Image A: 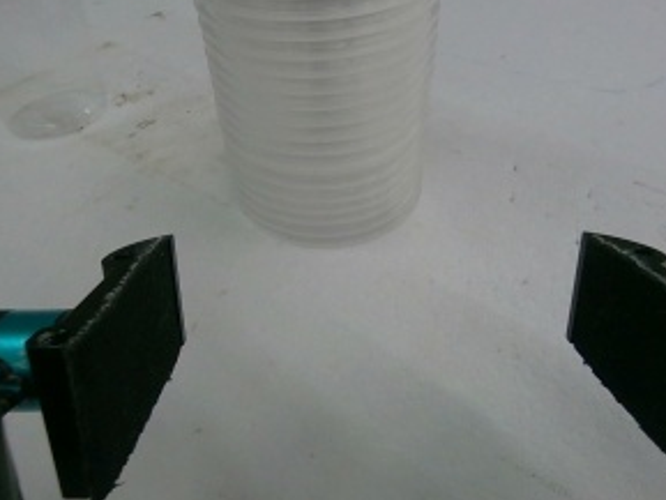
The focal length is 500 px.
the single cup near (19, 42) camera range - 20.3 centimeters
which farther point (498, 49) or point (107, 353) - point (498, 49)
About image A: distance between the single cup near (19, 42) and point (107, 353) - 19.2 centimeters
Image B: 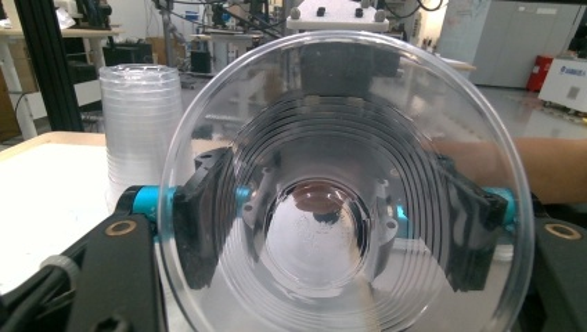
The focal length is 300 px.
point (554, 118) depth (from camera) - 350.8 centimeters
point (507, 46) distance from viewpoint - 436.5 centimeters
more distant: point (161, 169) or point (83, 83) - point (83, 83)
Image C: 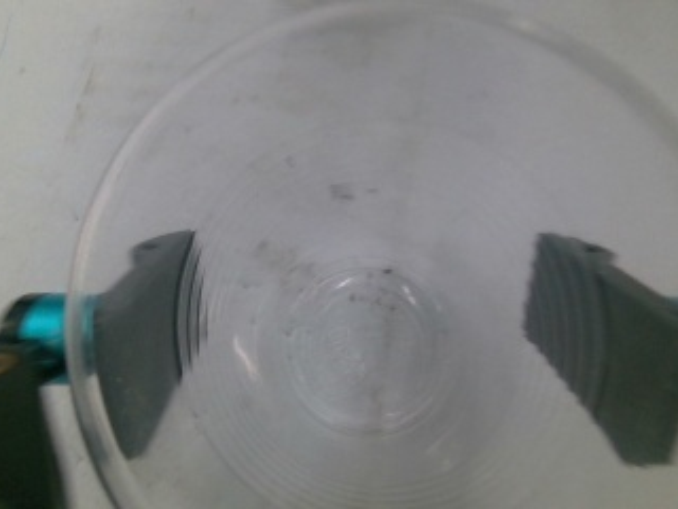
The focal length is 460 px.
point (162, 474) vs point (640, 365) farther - point (162, 474)
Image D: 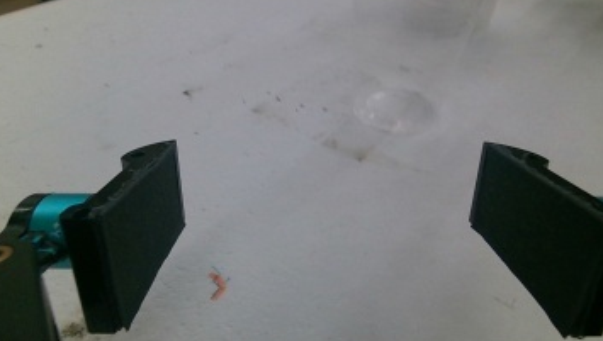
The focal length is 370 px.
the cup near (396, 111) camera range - 21.6 centimeters
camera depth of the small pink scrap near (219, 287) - 13.7 centimeters
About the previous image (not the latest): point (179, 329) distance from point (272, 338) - 2.8 centimeters
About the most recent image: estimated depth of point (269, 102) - 22.3 centimeters
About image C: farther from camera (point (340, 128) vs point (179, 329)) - point (340, 128)
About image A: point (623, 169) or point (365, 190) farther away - point (623, 169)
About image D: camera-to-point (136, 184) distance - 7.7 centimeters
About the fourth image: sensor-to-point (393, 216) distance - 16.0 centimeters
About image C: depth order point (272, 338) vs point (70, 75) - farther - point (70, 75)
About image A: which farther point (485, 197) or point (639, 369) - point (485, 197)
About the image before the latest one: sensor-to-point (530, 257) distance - 14.4 centimeters
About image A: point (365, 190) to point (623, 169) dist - 10.6 centimeters
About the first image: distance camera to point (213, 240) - 17.1 centimeters
